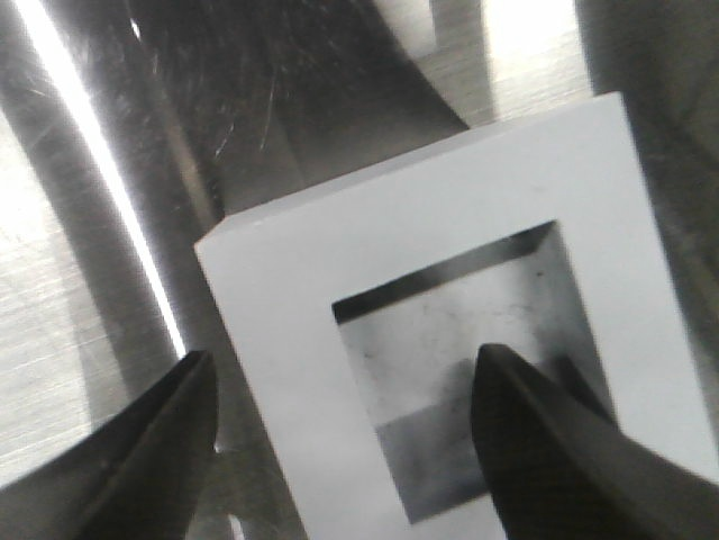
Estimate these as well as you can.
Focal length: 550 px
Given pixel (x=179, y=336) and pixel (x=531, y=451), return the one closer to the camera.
Pixel (x=531, y=451).

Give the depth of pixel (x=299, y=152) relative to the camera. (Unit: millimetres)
It's 147 mm away.

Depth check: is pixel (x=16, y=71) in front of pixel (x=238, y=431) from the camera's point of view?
Yes

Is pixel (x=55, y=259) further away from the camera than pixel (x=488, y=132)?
Yes

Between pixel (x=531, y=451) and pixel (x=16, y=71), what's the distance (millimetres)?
Somewhere around 149 mm.

